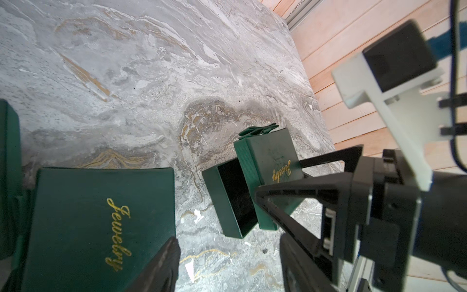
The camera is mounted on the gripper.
the small white scrap seen at (x=190, y=270) left-right relation to gripper: left
the small white scrap seen at (x=190, y=270) vertical alignment error from the gripper's centerline, hand camera (cm; use signs: + is down): 9
range to the small green box seen at (x=224, y=179) from gripper tips (cm): 10
the small white scrap seen at (x=190, y=270) distance from viewpoint (cm): 17
